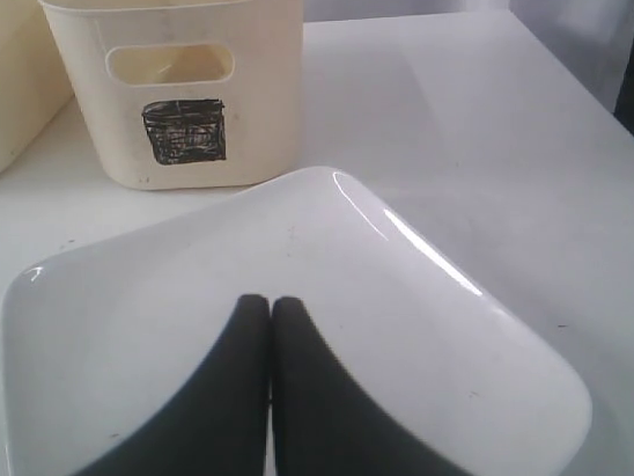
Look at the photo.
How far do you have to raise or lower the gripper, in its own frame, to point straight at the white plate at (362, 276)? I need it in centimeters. 10.1 centimetres down.
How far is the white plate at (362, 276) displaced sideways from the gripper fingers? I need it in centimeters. 6.0 centimetres to the right.
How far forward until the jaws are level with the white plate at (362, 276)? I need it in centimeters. 19.9 centimetres.
